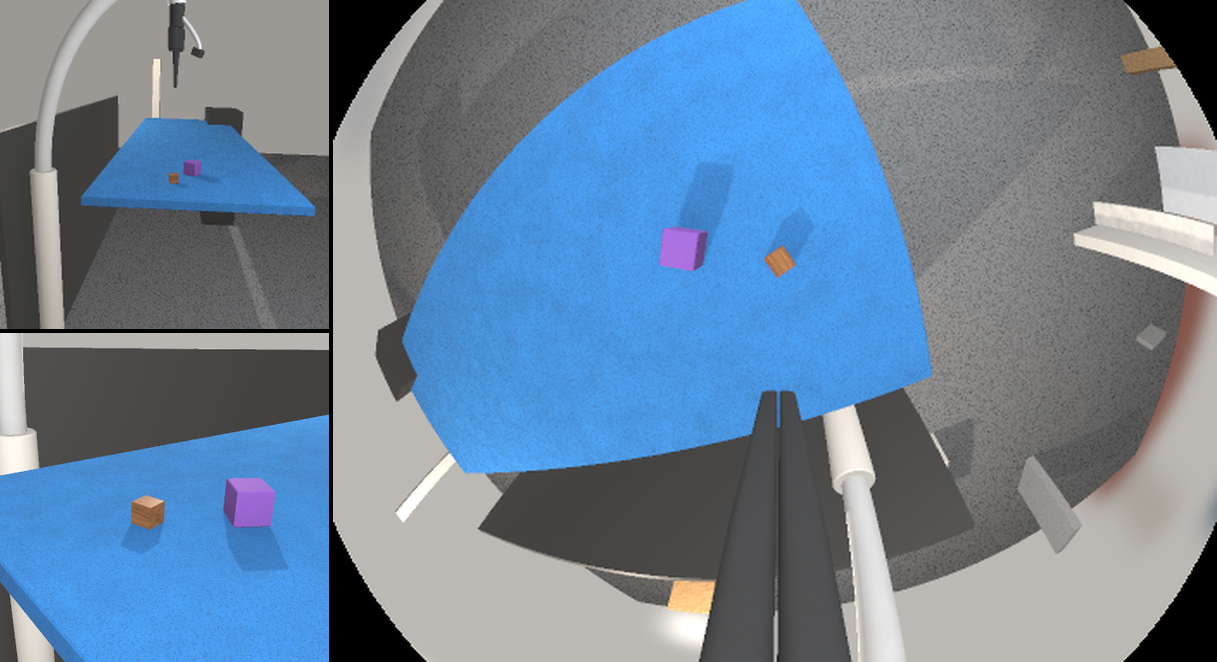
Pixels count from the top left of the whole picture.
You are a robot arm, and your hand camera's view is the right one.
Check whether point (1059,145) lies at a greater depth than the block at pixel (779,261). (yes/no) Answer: Yes.
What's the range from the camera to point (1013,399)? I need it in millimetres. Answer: 1462 millimetres.
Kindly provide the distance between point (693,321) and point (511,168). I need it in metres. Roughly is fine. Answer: 0.48 metres.
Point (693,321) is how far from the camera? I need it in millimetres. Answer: 443 millimetres.
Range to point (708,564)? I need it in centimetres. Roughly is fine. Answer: 51 centimetres.
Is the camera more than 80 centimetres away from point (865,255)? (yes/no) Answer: No.
